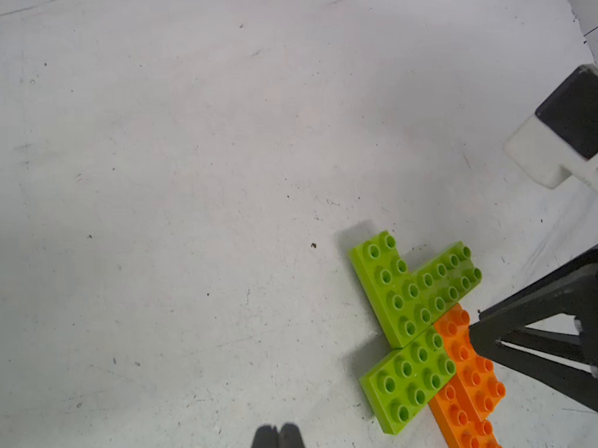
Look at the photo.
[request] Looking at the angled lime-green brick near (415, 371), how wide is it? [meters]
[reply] about 0.036 m
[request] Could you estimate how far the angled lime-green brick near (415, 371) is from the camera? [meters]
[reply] about 0.234 m
